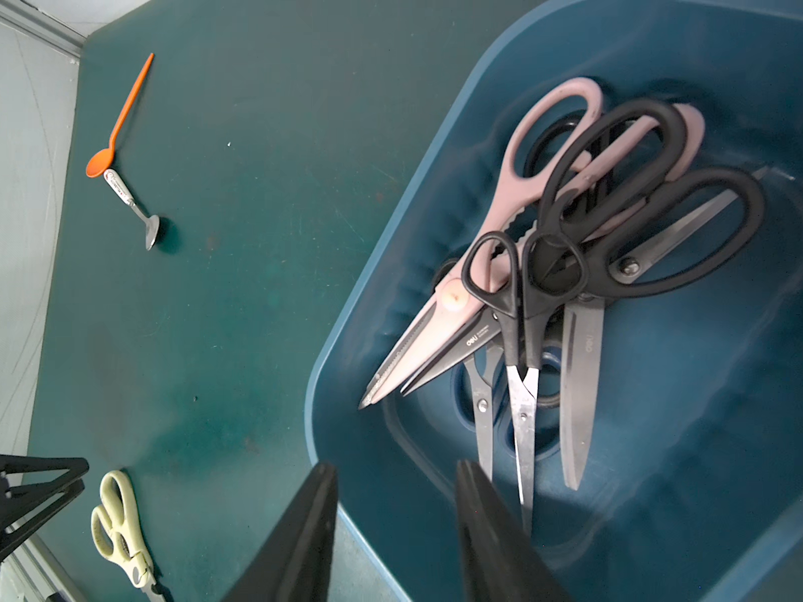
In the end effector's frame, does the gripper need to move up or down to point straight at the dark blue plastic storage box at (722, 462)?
Down.
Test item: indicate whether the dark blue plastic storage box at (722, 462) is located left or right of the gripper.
Right.
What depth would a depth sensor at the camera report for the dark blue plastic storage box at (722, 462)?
5.2 inches.
